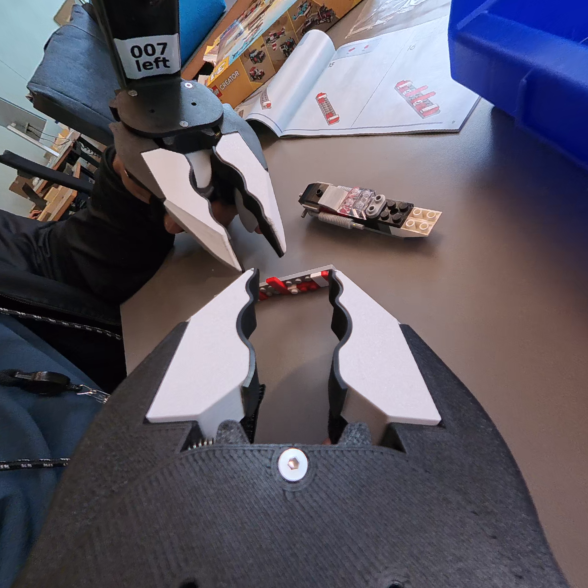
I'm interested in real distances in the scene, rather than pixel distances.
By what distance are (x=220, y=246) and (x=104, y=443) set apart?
0.391 feet

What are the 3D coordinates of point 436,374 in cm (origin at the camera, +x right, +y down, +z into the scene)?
(4.4, 2.5, 7.6)

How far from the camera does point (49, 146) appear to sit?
10.688 ft

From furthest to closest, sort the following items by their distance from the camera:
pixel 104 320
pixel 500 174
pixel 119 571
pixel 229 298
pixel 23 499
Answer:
1. pixel 104 320
2. pixel 23 499
3. pixel 500 174
4. pixel 229 298
5. pixel 119 571

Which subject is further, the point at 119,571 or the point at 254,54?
the point at 254,54

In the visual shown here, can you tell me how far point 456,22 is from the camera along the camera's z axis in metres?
0.13

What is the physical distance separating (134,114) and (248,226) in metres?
0.10

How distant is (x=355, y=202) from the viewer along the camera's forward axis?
16.2 centimetres

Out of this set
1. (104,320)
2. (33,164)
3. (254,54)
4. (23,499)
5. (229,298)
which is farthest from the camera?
(33,164)

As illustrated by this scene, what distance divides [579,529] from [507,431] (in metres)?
0.03

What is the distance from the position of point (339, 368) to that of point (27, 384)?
275 mm

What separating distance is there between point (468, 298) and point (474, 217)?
0.05 m

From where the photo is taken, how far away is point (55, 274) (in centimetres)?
32.6

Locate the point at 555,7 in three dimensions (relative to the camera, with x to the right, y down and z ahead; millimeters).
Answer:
(137, -150, 129)

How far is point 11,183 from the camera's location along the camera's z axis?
402.4 cm

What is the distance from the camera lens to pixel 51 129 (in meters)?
4.12

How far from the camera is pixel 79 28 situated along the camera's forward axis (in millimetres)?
792

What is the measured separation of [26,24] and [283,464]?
22.659ft

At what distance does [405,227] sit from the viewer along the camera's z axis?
0.484 feet

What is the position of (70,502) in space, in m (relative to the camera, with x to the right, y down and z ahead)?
(-0.043, 0.040, 0.048)

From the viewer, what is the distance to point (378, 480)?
4.9 cm

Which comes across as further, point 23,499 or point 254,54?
point 254,54

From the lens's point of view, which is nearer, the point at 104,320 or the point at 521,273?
the point at 521,273
